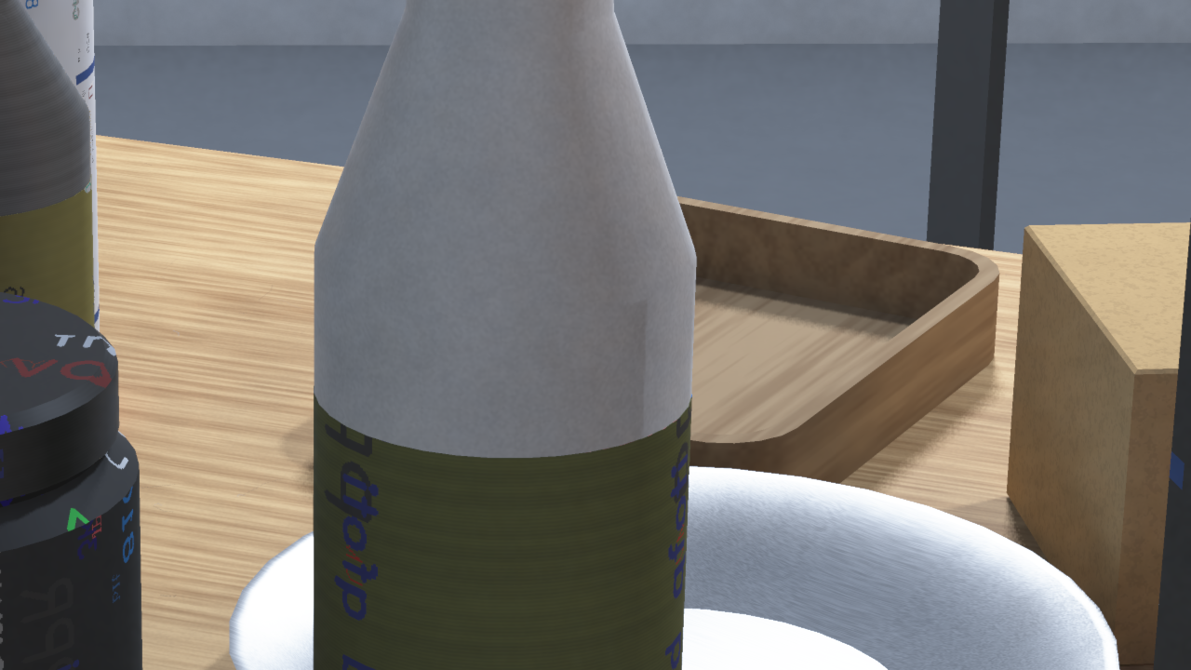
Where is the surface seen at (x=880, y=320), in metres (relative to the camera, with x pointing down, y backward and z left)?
(-0.004, -0.973, -0.073)

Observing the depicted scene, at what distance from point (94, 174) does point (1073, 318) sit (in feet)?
0.750

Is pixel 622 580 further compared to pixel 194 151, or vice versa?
pixel 194 151

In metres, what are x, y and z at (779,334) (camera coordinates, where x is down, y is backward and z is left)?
(0.000, -0.961, -0.046)

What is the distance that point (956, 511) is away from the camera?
86.2 centimetres

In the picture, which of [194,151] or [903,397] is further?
[194,151]

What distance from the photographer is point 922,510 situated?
31.79 inches

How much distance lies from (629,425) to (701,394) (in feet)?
1.109

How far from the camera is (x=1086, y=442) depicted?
801mm

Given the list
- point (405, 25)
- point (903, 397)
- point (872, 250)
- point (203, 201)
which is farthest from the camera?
point (203, 201)

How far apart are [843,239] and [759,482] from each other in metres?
0.169

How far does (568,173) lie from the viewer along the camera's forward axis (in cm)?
57.1

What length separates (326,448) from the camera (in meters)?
0.595

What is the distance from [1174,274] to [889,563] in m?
0.090

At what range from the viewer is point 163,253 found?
1.018 m

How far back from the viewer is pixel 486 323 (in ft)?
1.867

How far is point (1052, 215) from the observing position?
3.669 m

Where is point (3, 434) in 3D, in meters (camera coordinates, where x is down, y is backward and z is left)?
(0.015, -0.583, 0.091)

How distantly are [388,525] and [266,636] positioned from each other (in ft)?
0.539

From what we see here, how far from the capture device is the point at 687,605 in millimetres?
799

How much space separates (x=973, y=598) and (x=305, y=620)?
0.137 metres

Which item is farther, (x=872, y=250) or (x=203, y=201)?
(x=203, y=201)

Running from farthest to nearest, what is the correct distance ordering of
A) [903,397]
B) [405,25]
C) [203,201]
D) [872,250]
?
1. [203,201]
2. [872,250]
3. [903,397]
4. [405,25]
